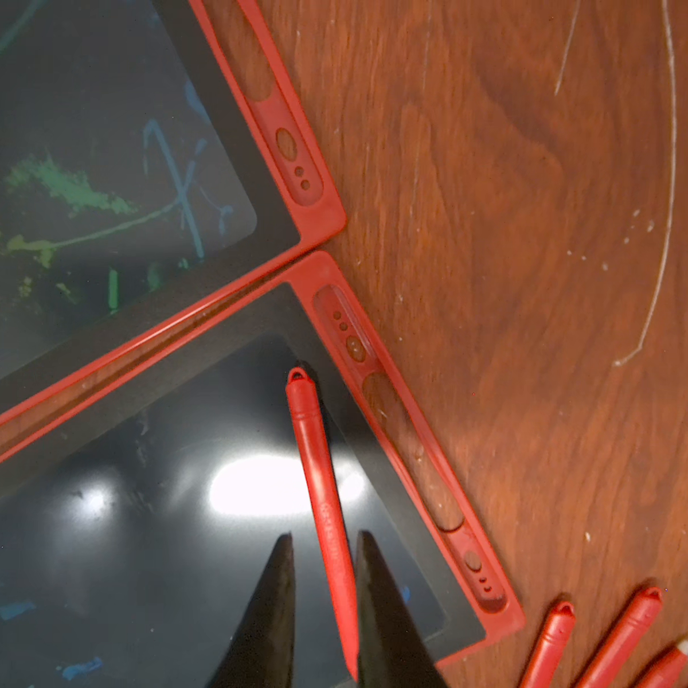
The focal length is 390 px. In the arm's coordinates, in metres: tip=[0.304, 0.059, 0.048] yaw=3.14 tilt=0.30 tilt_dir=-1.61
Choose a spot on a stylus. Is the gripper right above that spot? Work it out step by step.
Stylus: pixel (321, 475)
Going straight down, the gripper lands at: (333, 485)
Offset right in the picture ~ -0.004 m
Offset up in the picture ~ 0.003 m
Picture right, in the arm's axes = (cos(yaw), sin(yaw)) = (cos(3.14), sin(3.14)) = (-1.000, 0.002)
Picture up, in the arm's axes = (-sin(yaw), cos(yaw)) = (-0.002, -1.000)
Move = offset right * picture right + offset up * picture up = -0.004 * (-1.000, 0.002) + 0.003 * (-0.002, -1.000) = (0.004, -0.003) m
Target = tip + move = (0.304, 0.059) + (0.004, -0.003) = (0.308, 0.056) m
Distance to move = sqrt(0.004**2 + (-0.003)**2) = 0.005 m
Lined up (within 0.02 m)? 0.005 < 0.02, so yes
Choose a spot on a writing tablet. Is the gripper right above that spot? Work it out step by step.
Writing tablet: pixel (36, 567)
Going straight down, the gripper lands at: (333, 485)
Offset right in the picture ~ -0.107 m
Offset up in the picture ~ -0.033 m
Picture right, in the arm's axes = (cos(yaw), sin(yaw)) = (cos(3.14), sin(3.14)) = (-1.000, 0.002)
Picture up, in the arm's axes = (-sin(yaw), cos(yaw)) = (-0.002, -1.000)
Move = offset right * picture right + offset up * picture up = -0.107 * (-1.000, 0.002) + (-0.033) * (-0.002, -1.000) = (0.107, 0.033) m
Target = tip + move = (0.304, 0.059) + (0.107, 0.033) = (0.411, 0.092) m
Distance to move = sqrt(0.107**2 + 0.033**2) = 0.112 m
Lined up (within 0.02 m)? 0.112 >= 0.02, so no
